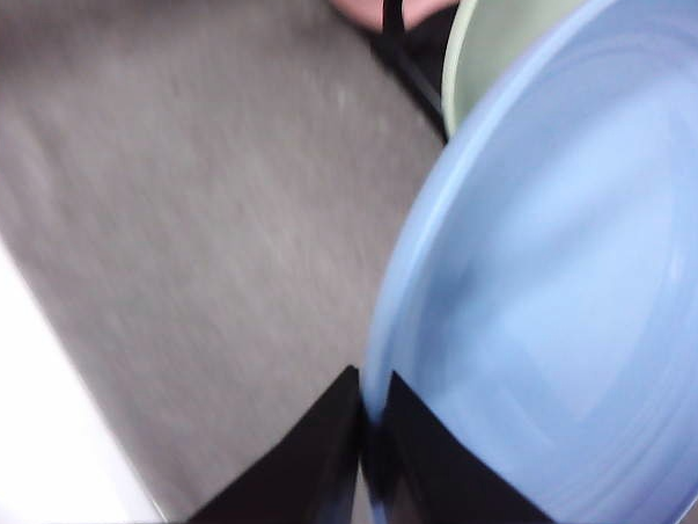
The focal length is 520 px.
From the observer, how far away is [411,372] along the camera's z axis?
0.138 m

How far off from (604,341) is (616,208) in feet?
0.153

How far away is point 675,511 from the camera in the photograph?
0.191 meters

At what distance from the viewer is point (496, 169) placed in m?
0.129

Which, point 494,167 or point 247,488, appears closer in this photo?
point 247,488

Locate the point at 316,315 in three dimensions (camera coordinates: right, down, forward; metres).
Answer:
(-0.022, 0.037, 0.363)

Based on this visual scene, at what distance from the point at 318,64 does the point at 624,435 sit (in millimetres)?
344

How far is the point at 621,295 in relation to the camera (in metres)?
0.172

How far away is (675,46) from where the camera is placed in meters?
0.137

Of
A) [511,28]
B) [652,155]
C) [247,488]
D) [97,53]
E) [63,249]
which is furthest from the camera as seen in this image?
[97,53]

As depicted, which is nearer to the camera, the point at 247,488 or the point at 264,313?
the point at 247,488

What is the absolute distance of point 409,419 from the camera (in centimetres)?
9.3

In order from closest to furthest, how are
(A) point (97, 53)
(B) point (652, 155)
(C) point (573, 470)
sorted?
(B) point (652, 155), (C) point (573, 470), (A) point (97, 53)

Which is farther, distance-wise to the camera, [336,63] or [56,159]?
[336,63]

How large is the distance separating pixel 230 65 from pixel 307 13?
80 mm

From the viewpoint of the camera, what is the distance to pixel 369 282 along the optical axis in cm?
37.4

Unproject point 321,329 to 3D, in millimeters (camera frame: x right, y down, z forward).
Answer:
(-19, 47, 361)

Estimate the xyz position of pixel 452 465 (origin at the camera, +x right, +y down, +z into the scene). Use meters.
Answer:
(0.016, 0.031, 0.079)

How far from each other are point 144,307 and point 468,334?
10.49 inches

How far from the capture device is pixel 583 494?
181mm

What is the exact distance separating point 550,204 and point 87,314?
309mm

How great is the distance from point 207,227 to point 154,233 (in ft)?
0.117

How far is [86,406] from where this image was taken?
13.07 inches
